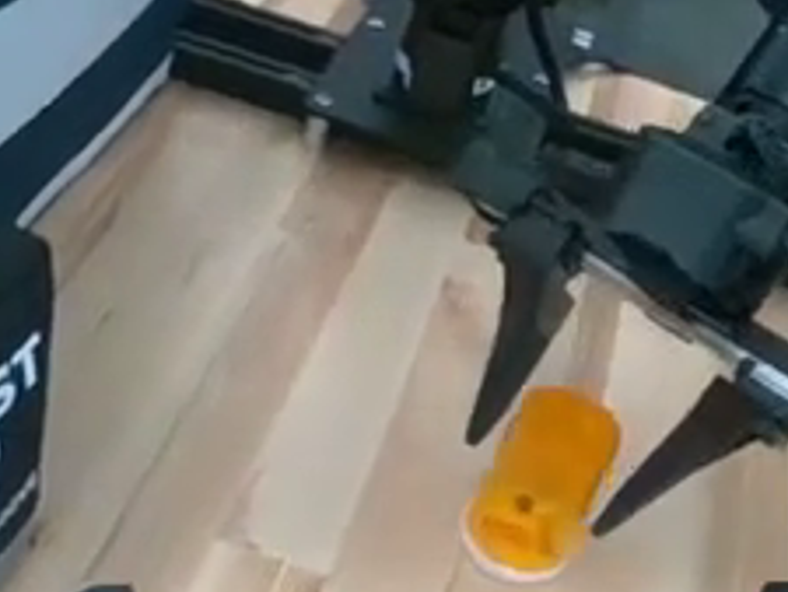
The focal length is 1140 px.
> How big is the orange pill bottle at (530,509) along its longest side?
7.8 centimetres.
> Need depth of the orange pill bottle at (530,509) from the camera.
42.7 centimetres.
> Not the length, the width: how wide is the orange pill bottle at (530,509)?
4.0 centimetres.
